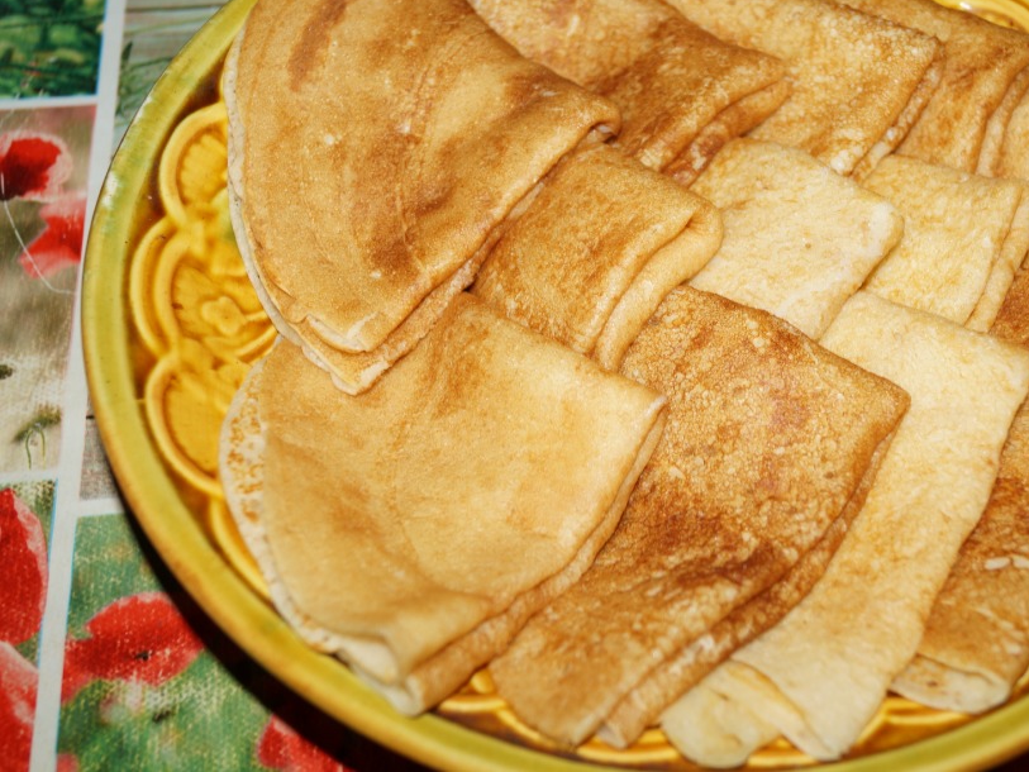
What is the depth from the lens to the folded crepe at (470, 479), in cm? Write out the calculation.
Edge pixels: (533, 331), (311, 646)
True span across the view ≈ 9.8 cm
Span in the image = √((533 - 311)² + (646 - 331)²) = 385 px
Focal length ≈ 1590 px
Depth = focal length × true span / span in the image = 1590 × 9.8 / 385 = 40.5 cm
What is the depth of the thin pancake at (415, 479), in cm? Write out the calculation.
Edge pixels: (532, 329), (306, 642)
True span across the view ≈ 9.9 cm
Span in the image = √((532 - 306)² + (642 - 329)²) = 386 px
Depth = focal length × true span / span in the image = 1590 × 9.9 / 386 = 40.8 cm
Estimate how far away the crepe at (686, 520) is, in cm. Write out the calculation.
Edge pixels: (796, 328), (561, 744)
True span across the view ≈ 12.0 cm
Span in the image = √((796 - 561)² + (744 - 328)²) = 478 px
Depth = focal length × true span / span in the image = 1590 × 12.0 / 478 = 39.9 cm
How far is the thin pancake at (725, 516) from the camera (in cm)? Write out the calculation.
Edge pixels: (797, 330), (560, 744)
True span across the view ≈ 12.0 cm
Span in the image = √((797 - 560)² + (744 - 330)²) = 477 px
Depth = focal length × true span / span in the image = 1590 × 12.0 / 477 = 40.0 cm
